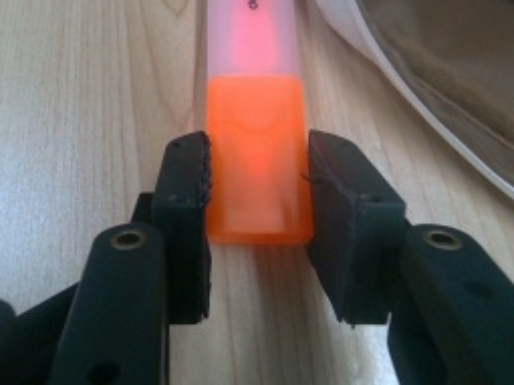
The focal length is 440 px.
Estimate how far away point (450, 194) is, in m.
0.11
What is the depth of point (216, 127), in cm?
9.0
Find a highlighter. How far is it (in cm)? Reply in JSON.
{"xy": [259, 208], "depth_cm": 8.2}
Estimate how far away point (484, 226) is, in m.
0.11
